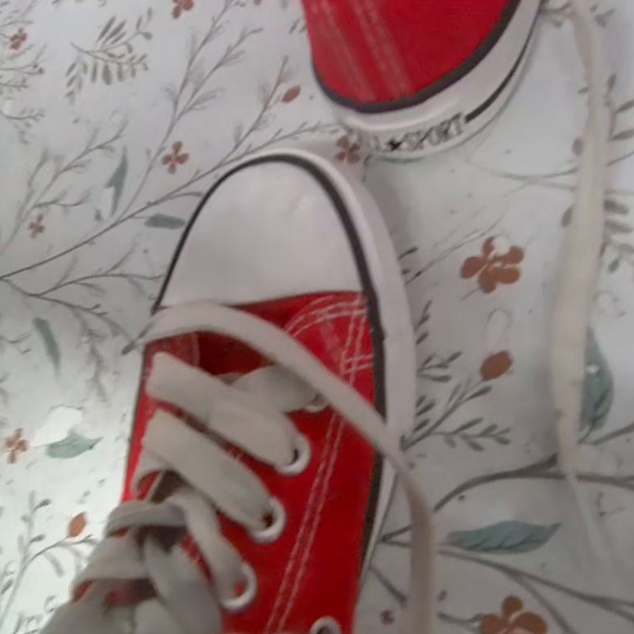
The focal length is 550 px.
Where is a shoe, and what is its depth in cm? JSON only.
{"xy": [216, 588], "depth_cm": 12.5}
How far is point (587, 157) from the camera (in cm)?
16.0
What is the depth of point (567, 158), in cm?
16.2
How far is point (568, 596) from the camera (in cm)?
14.0
